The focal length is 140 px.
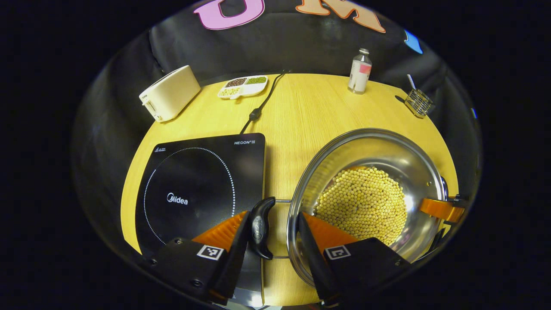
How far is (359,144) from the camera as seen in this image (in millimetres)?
158

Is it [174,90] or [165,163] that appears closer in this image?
[165,163]

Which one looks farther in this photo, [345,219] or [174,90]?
[174,90]

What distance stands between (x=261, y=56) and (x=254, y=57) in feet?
0.10

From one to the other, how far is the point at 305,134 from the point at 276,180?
0.12m

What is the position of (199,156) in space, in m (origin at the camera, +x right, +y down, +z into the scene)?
(-0.120, 0.000, 0.195)

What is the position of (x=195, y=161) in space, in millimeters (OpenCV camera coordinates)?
(-125, 8, 191)

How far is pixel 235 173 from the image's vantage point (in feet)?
0.57

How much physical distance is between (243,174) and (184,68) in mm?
492

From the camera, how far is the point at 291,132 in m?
0.26

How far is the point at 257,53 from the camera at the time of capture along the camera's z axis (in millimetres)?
389

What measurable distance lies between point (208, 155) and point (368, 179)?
9.92 inches

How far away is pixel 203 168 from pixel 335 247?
0.631ft

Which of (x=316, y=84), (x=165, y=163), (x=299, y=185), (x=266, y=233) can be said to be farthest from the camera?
(x=316, y=84)

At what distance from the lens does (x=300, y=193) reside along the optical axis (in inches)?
5.05

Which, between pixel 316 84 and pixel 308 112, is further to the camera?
pixel 316 84

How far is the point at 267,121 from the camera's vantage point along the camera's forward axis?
0.945 ft

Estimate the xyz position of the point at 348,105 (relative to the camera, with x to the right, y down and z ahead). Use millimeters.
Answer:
(194, -154, 303)

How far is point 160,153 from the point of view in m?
0.21

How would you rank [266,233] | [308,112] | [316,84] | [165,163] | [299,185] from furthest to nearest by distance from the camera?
[316,84] → [308,112] → [165,163] → [299,185] → [266,233]

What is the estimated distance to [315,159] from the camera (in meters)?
0.14

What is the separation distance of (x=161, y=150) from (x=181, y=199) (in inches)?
5.68

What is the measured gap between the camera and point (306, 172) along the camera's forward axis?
0.14 m
